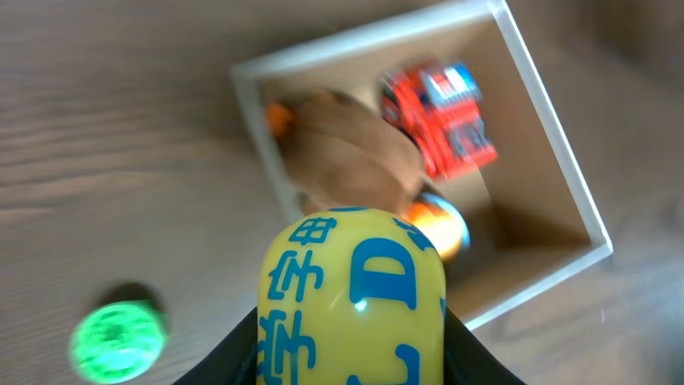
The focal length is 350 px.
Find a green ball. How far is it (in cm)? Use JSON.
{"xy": [120, 336], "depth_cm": 23.2}
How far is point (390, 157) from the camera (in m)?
0.22
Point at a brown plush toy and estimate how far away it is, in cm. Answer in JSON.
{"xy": [353, 159], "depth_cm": 21.5}
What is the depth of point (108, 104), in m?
0.27
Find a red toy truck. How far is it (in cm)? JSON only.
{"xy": [431, 92], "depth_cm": 25.0}
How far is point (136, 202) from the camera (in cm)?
26.6
